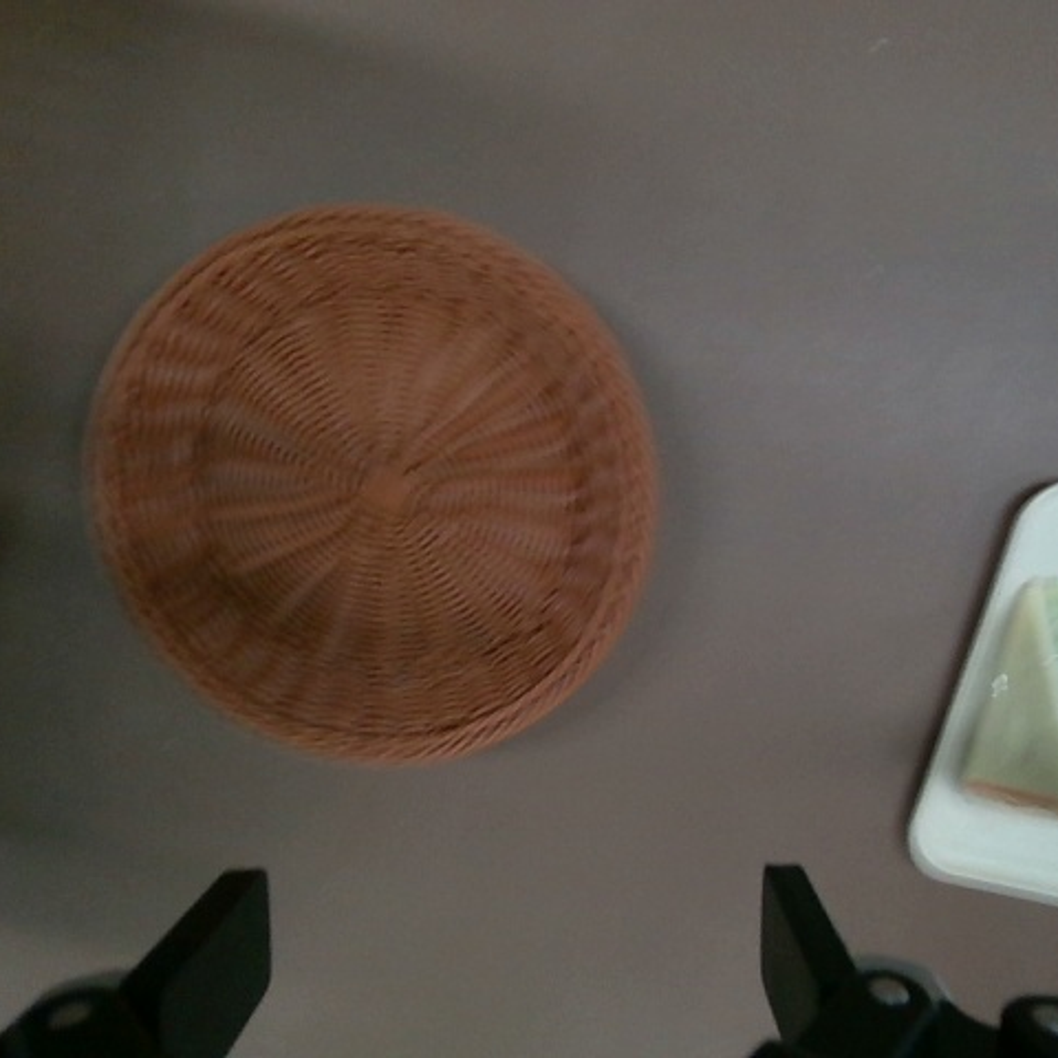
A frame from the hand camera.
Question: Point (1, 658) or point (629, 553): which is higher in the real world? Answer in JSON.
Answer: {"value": "point (629, 553)"}

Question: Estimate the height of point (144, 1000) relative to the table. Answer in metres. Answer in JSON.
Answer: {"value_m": 0.412}

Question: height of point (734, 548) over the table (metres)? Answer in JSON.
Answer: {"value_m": 0.000}

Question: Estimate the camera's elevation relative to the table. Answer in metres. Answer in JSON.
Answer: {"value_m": 0.502}

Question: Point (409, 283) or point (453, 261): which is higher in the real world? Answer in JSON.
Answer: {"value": "point (453, 261)"}

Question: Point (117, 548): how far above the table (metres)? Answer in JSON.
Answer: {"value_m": 0.054}

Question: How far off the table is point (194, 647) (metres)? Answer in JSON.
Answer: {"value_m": 0.044}

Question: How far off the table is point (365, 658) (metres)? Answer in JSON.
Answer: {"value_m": 0.016}

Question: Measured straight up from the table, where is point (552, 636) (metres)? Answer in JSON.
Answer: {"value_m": 0.035}

